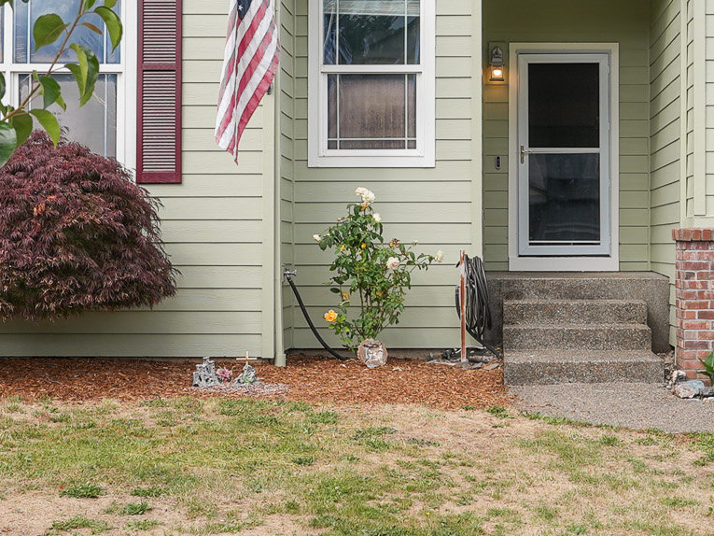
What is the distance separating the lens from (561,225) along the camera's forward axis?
11524 mm

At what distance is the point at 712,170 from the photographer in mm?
8970

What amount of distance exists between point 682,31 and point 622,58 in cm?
166

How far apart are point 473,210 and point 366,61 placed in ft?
4.89

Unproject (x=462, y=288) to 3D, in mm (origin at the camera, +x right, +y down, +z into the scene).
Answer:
(798, 150, 9767)

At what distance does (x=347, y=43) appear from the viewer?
10.5 meters

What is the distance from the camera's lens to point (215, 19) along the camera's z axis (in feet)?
31.8

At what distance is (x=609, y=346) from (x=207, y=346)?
3.01 m

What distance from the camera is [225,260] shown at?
9.84 meters

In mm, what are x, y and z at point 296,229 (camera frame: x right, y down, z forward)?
(-467, -318, 10530)

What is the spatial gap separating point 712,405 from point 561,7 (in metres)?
4.52

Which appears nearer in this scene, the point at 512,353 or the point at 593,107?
the point at 512,353

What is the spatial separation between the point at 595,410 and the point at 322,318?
3025 millimetres

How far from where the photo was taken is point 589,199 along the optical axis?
37.7 feet

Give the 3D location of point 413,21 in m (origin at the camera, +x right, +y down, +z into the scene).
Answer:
(0.45, -1.98, 10.33)

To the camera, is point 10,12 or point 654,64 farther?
point 654,64

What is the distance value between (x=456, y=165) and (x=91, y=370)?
123 inches

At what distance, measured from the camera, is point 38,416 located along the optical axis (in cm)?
804

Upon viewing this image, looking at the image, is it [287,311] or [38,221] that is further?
[287,311]

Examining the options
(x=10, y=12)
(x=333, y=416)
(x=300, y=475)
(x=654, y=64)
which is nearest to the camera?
(x=300, y=475)

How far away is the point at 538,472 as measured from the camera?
6503 millimetres

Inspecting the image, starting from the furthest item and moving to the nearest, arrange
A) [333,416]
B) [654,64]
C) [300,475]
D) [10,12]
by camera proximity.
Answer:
1. [654,64]
2. [10,12]
3. [333,416]
4. [300,475]

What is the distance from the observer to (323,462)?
264 inches
